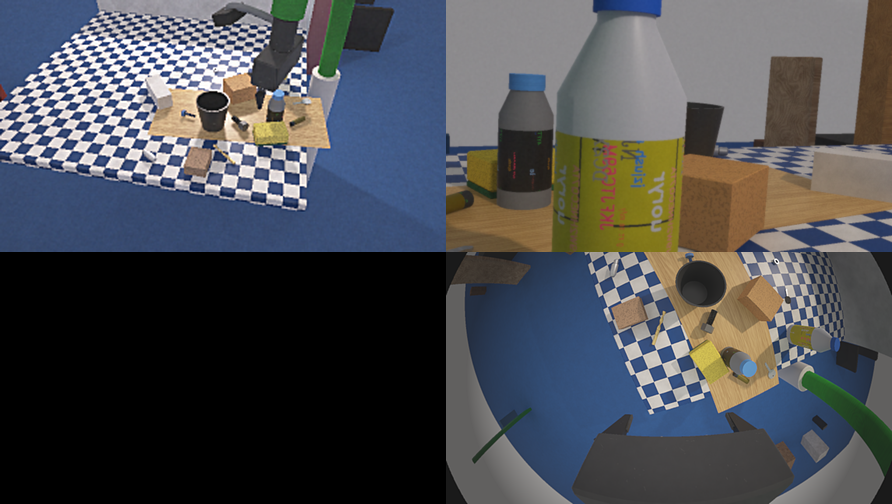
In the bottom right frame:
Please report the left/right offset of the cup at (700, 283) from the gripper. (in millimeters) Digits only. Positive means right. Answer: +58
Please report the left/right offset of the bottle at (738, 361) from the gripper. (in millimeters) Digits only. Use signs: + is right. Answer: +116
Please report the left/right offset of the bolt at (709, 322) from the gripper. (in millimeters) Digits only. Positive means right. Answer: +75
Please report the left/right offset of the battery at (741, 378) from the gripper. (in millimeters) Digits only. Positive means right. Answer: +170
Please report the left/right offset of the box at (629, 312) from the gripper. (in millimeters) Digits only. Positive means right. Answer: -96
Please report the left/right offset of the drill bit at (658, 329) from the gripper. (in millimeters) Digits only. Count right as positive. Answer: -36
